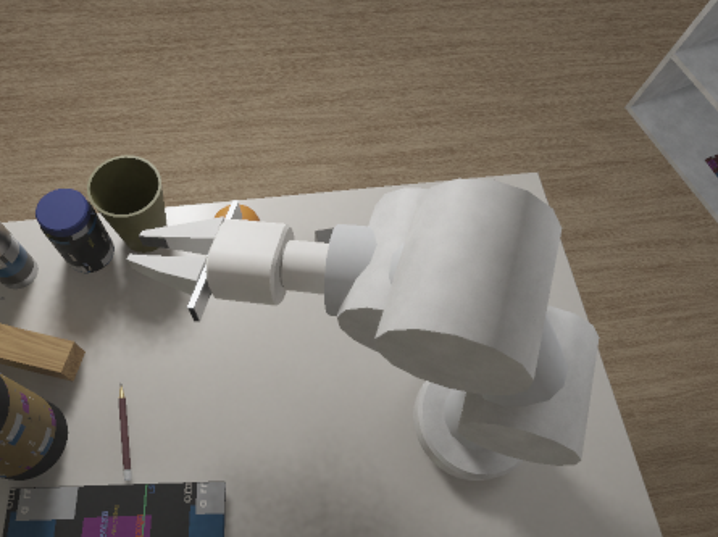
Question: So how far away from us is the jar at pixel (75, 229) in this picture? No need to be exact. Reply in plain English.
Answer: 63 centimetres from the camera.

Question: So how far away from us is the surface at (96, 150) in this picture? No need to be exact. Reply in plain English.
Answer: 149 centimetres from the camera.

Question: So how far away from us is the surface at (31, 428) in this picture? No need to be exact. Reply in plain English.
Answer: 55 centimetres from the camera.

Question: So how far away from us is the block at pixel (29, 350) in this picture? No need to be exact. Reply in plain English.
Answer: 63 centimetres from the camera.

